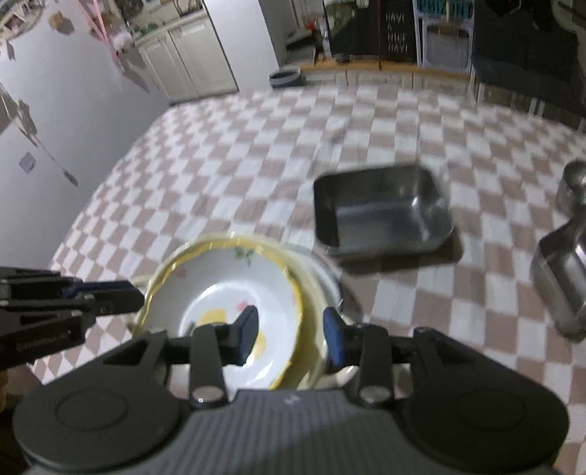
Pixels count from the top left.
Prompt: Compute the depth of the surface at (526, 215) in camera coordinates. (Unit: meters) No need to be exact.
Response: 0.26

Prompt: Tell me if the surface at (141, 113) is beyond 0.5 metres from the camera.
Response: yes

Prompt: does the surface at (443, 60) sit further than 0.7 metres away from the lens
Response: yes

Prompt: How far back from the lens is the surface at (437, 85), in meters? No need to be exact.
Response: 1.61

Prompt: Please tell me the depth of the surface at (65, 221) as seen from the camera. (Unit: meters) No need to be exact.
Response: 0.78

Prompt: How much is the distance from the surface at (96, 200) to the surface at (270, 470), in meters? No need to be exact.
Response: 0.64

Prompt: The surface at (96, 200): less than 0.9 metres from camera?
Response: yes

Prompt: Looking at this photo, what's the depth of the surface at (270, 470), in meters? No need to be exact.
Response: 0.03

